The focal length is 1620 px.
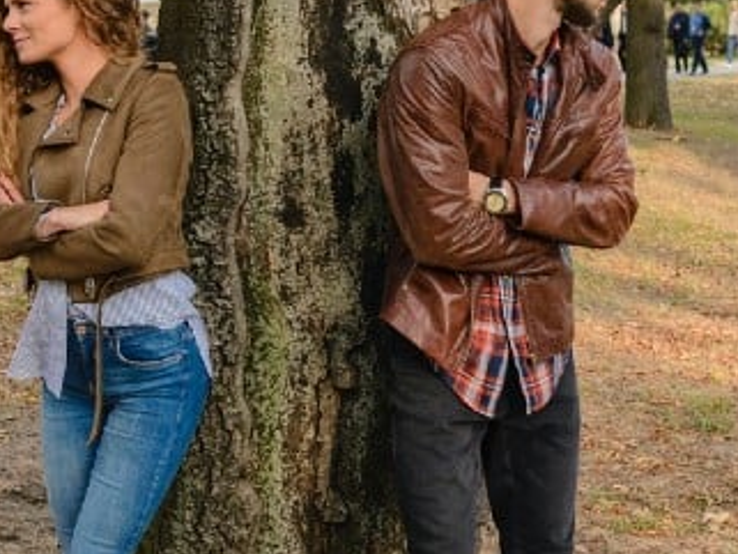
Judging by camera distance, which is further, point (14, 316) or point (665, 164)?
point (665, 164)

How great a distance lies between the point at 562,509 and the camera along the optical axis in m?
3.52

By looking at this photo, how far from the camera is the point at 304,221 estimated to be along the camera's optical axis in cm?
349

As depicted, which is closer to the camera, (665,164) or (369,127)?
(369,127)

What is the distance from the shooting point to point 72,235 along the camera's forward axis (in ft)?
10.7

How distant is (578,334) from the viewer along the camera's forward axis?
9103 mm

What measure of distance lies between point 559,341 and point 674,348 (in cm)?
551

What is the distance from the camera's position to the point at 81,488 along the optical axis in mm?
3510

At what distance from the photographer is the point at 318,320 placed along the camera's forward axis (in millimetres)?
3522

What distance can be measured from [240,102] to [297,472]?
2.68 ft

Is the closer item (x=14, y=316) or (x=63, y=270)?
(x=63, y=270)

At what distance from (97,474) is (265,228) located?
63cm

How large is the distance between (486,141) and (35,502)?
10.5ft

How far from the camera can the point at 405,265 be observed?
3.36 m

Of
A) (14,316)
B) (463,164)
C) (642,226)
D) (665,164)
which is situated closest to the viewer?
(463,164)

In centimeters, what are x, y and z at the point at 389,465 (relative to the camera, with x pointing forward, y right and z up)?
(364, 4, -42)

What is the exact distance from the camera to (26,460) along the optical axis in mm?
6433

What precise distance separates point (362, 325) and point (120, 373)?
54cm

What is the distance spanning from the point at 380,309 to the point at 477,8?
27.1 inches

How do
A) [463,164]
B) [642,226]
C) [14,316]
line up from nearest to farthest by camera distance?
[463,164] → [14,316] → [642,226]

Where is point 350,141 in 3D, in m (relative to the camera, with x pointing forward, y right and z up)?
(3.50, -0.04, 0.29)

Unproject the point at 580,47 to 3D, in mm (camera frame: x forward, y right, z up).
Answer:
(3372, 439, 478)

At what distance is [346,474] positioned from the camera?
360 cm
